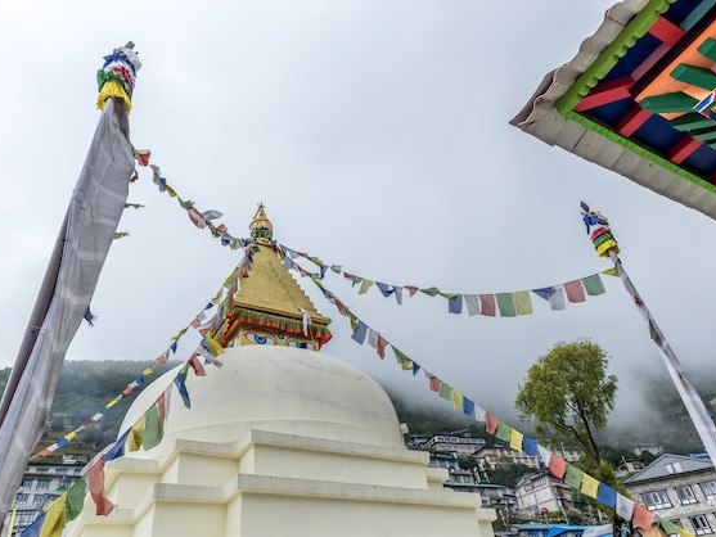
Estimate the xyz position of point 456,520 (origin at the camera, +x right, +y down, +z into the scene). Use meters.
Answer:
(1.30, 3.33, 6.23)

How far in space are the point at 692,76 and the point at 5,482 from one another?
4.25 metres

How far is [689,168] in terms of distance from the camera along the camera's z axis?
3.66m

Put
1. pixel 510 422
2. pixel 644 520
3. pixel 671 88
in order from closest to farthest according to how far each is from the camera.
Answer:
pixel 671 88
pixel 644 520
pixel 510 422

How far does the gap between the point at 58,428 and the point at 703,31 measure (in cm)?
3949

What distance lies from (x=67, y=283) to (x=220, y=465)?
4.28 metres

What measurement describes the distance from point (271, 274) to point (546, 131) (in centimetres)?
887

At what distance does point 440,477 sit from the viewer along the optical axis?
7345mm

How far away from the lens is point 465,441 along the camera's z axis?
6017 centimetres

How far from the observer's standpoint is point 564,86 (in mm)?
2938

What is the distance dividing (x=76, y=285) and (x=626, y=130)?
3.68 m

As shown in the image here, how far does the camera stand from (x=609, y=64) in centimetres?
281

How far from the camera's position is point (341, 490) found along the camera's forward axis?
5.55m

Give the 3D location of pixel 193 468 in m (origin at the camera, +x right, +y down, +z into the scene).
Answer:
(-2.08, 2.52, 5.83)

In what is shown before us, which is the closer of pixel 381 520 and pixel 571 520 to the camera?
pixel 381 520

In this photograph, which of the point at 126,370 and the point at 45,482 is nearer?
the point at 45,482

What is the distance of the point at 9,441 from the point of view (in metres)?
2.14

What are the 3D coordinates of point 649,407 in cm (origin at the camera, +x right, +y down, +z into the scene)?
(3707, 1778, 6100)

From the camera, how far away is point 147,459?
21.1ft

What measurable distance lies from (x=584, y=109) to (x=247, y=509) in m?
4.86

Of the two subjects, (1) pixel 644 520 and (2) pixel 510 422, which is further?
(2) pixel 510 422

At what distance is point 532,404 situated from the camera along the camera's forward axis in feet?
49.0

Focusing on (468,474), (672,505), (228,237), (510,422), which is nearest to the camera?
(228,237)
